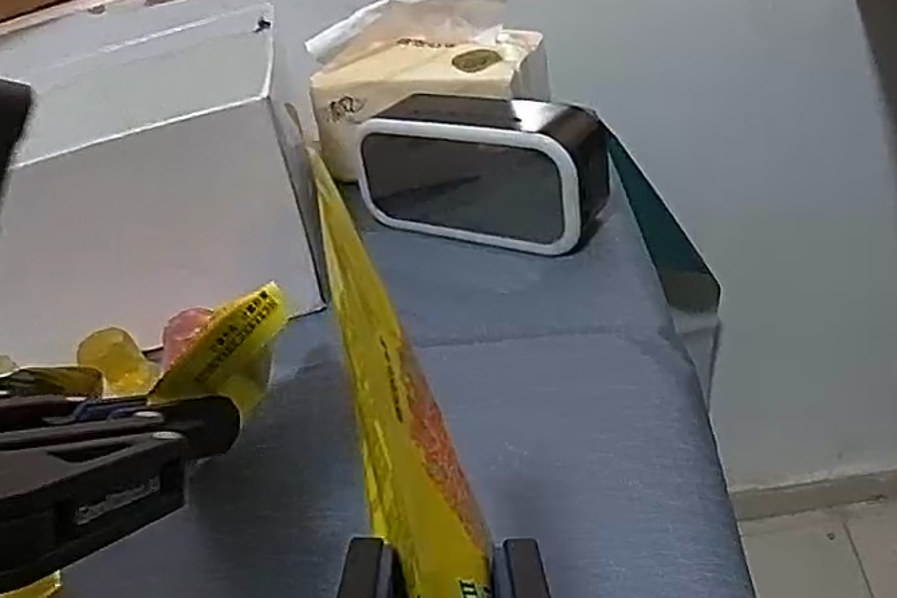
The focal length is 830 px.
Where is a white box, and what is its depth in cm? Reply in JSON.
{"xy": [154, 192], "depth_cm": 36.9}
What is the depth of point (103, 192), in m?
0.363
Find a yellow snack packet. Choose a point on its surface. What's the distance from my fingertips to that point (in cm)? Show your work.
Where the fingertips would meet: pixel (440, 580), depth ≈ 12.9 cm
Yellow snack packet: pixel (423, 506), depth ≈ 10.3 cm
Ahead = object depth - fingertip depth = 10.3 - 12.9 = -2.6 cm
Right of the fingertips ≈ -0.2 cm
Down from the fingertips ≈ -1.7 cm
Distance = √(ahead² + right² + down²) = √((-2.6)² + (-0.2)² + (-1.7)²) = 3.1 cm
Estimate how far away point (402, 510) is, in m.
0.104
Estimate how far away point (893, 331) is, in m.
0.822
